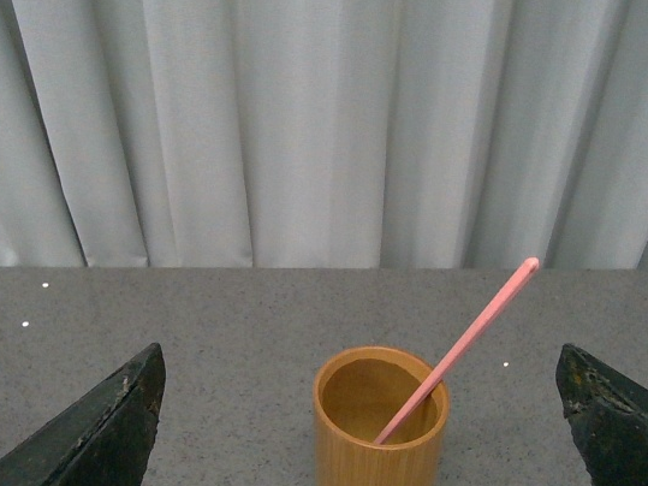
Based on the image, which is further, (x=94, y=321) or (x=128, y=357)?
(x=94, y=321)

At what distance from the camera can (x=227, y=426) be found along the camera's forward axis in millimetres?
416

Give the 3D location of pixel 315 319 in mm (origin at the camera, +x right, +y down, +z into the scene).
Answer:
(-10, 87, 545)

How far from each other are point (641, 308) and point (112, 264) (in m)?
0.664

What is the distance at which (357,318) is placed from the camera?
549 mm

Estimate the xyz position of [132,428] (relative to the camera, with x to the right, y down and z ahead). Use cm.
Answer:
(-3.4, 3.3, 8.4)

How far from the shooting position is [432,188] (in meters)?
0.616

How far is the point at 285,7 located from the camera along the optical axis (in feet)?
1.617

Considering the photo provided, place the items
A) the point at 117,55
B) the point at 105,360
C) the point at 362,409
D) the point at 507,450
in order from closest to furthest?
the point at 362,409 → the point at 507,450 → the point at 105,360 → the point at 117,55

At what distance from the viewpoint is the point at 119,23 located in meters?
0.505

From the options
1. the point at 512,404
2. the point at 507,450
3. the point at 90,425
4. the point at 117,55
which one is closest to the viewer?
the point at 90,425

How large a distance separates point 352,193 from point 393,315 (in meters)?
0.155

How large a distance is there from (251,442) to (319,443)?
0.145m

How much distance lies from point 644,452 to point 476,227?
621mm

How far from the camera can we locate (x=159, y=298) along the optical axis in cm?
56.9

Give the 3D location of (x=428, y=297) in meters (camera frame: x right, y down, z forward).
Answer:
(0.127, 0.067, 0.585)

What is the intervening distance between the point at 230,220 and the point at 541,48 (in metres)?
0.418

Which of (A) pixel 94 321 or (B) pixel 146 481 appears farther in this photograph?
(A) pixel 94 321

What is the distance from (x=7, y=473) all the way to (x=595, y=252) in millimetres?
748

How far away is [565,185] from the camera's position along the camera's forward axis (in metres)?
0.635

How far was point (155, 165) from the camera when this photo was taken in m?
0.578

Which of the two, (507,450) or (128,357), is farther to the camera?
(128,357)

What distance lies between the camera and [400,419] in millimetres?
299
